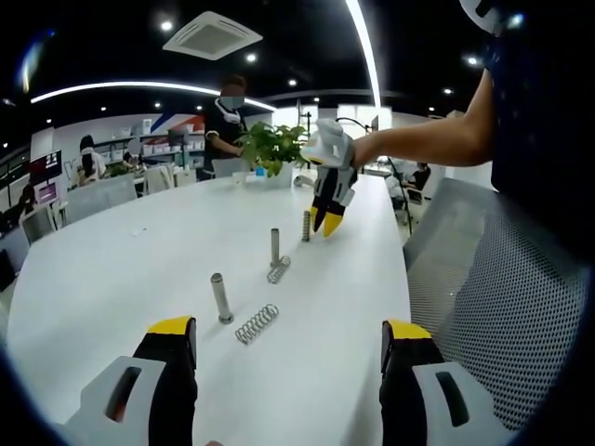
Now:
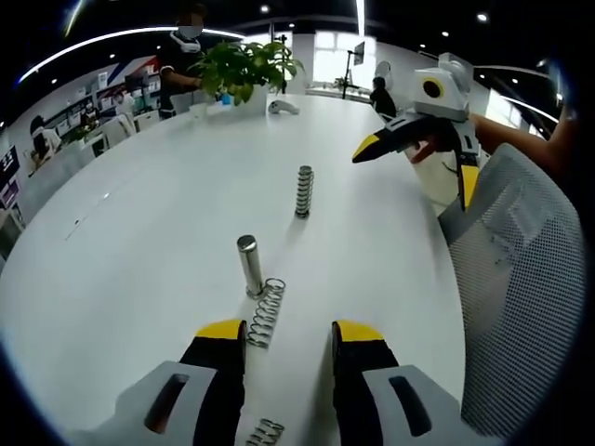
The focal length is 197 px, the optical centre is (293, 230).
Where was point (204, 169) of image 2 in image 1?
[247, 217]
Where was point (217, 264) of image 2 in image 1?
[255, 255]
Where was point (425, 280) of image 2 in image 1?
[377, 271]
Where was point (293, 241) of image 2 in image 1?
[298, 250]
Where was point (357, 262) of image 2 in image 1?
[332, 260]
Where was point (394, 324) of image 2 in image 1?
[349, 285]
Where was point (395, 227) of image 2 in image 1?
[363, 248]
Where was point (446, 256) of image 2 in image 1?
[400, 263]
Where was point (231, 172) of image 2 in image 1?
[265, 220]
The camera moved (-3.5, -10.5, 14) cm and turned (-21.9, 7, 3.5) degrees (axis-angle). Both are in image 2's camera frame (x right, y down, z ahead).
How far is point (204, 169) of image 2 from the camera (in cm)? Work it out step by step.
Match in image 1: (247, 217)
Lens distortion: too large to triangulate
Estimated depth ≈ 30.5 cm
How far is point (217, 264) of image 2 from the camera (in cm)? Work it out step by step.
Match in image 1: (255, 255)
Lens distortion: small
Corrected for the turn = (255, 255) rotated by (21.9, -7, -3.5) degrees = (227, 181)
Disparity in y = 181 − 264 = -83 px
Pixels from centre = 181 − 230 = -49 px
Depth = (focal length × move down − pixels from centre × move ahead) ÷ disparity = (197 × (-10.5) − (-49) × 14) ÷ (-83) = (-2068.5 − (-686)) ÷ (-83) = -1382.5 ÷ (-83) = 16.7 cm
